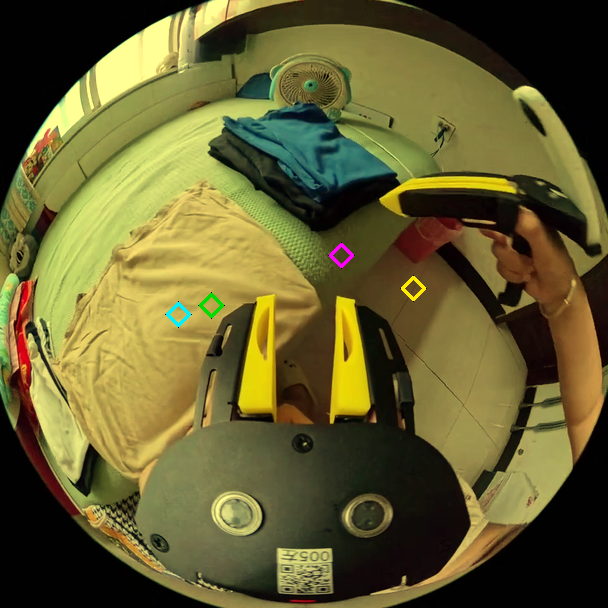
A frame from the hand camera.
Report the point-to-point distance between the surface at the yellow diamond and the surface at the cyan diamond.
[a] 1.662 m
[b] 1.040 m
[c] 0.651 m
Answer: [b] 1.040 m
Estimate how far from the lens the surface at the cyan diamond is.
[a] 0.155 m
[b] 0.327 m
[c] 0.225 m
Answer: [c] 0.225 m
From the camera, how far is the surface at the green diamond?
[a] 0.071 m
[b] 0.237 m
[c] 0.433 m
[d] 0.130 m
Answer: [b] 0.237 m
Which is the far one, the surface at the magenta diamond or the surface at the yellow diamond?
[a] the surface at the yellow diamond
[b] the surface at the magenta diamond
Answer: [a] the surface at the yellow diamond
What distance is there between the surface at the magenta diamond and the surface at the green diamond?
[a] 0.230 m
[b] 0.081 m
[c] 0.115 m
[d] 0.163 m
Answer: [a] 0.230 m
